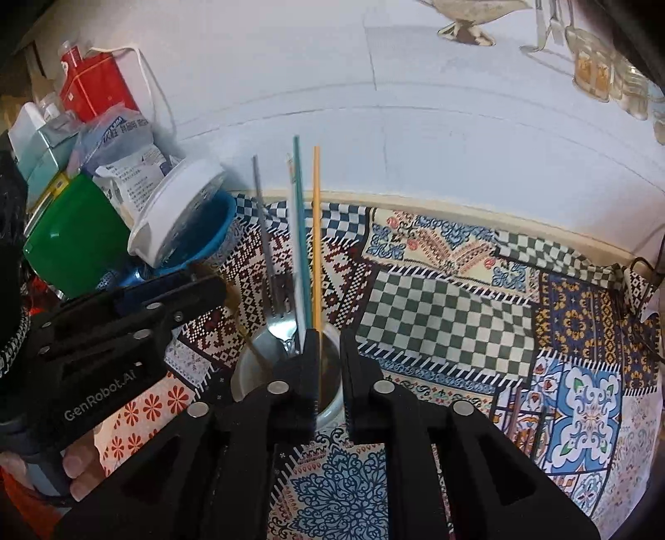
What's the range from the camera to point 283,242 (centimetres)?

~38.2 centimetres.

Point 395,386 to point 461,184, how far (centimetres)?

~28.4 centimetres.

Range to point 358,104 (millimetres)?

~238 millimetres.

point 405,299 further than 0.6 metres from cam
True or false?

False.

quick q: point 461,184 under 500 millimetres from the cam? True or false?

True.

